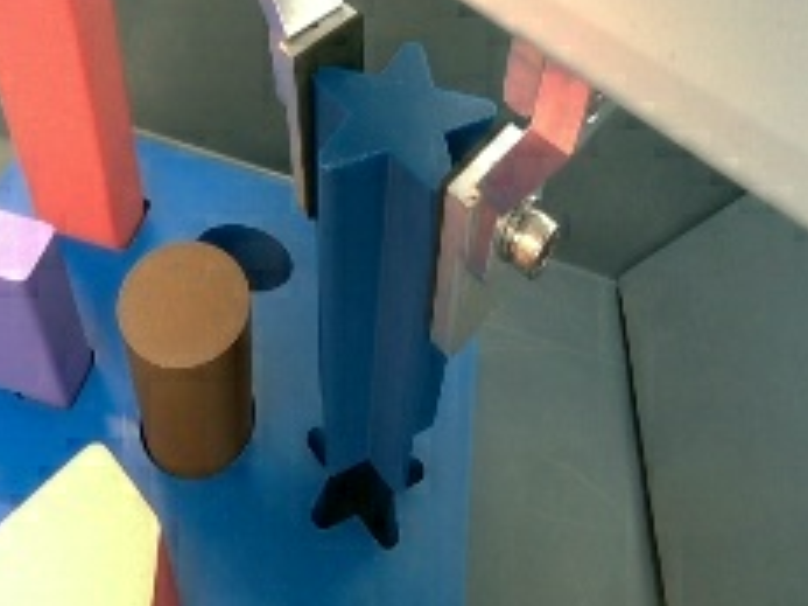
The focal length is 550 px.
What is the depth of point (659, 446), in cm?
28.4
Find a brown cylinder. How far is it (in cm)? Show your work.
Position in the image: (183, 313)
Edge pixels: (131, 359), (250, 359)
Apparent size = 250 − 131 = 119 px
Physical size ≈ 3.6 cm
Distance = focal length × physical size / apparent size = 550 × 3.6 / 119 = 16.6 cm
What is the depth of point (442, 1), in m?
0.300
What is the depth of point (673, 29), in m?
0.063
